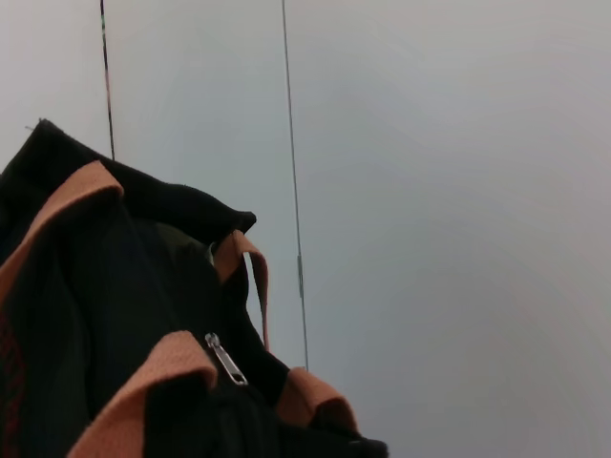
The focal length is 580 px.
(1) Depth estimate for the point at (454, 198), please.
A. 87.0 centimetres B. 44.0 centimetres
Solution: B
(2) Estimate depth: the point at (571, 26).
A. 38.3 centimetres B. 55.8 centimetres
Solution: A
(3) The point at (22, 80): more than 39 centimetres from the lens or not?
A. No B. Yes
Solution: B
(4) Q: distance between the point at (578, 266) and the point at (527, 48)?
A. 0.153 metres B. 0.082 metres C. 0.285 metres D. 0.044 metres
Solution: A
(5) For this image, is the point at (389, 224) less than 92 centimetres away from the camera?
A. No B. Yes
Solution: B
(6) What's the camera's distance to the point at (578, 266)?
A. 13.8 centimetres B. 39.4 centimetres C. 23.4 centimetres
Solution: B
